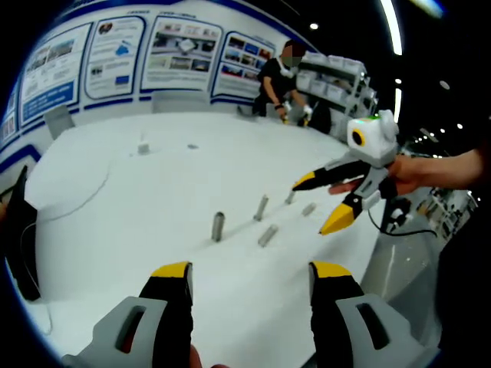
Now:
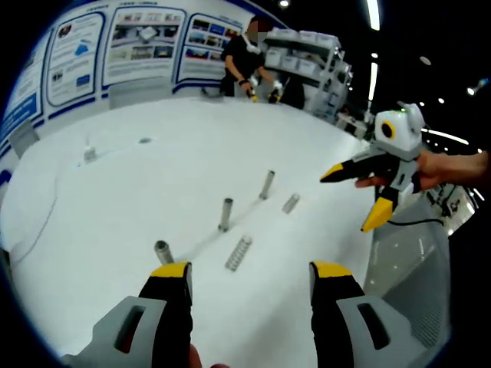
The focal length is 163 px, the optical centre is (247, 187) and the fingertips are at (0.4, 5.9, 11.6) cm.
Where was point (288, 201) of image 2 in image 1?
[306, 207]
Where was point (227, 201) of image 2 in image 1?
[264, 198]
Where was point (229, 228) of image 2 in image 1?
[262, 219]
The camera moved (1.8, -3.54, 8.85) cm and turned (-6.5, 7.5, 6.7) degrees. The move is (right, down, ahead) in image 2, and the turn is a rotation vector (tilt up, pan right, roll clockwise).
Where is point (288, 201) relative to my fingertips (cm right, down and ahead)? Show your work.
Match in image 1: (306, 207)
Lens distortion: small
Without the rotation = (306, 207) rotated by (6.5, -7.5, -6.7) degrees = (283, 183)
Disparity in y = 183 - 201 = -18 px
Pixels from centre = 183 - 187 = -4 px
Depth = (focal length * move down - pixels from centre * move ahead) / disparity = (163 * (-3.54) - (-4) * 8.85) / (-18) = (-577.02 - (-35.4)) / (-18) = -541.62 / (-18) = 30.1 cm
Right of the camera = (x - centre x) * depth / focal length = (288 - 247) * 30.1 / 163 = 7.6 cm
Down from the camera = (y - centre y) * depth / focal length = (201 - 187) * 30.1 / 163 = 2.6 cm
From the fingertips = (right, down, depth) - fingertips = (7.6, 2.6, 30.1) - (0.4, 5.9, 11.6) = (7.2, -3.3, 18.5) cm
Between the fingers? no
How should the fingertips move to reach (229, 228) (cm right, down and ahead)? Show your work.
Match in image 1: (262, 219)
Lens distortion: small
Without the rotation = (262, 219) rotated by (6.5, -7.5, -6.7) degrees = (243, 199)
Disparity in y = 199 - 228 = -29 px
Pixels from centre = 199 - 187 = 12 px
Depth = (focal length * move down - pixels from centre * move ahead) / disparity = (163 * (-3.54) - 12 * 8.85) / (-29) = (-577.02 - 106.2) / (-29) = -683.22 / (-29) = 23.6 cm
Right of the camera: about -2.7 cm
Down from the camera: about 6.2 cm
From the fingertips = (right, down, depth) - fingertips = (-2.7, 6.2, 23.6) - (0.4, 5.9, 11.6) = (-3.1, 0.3, 12.0) cm
Between the fingers? no
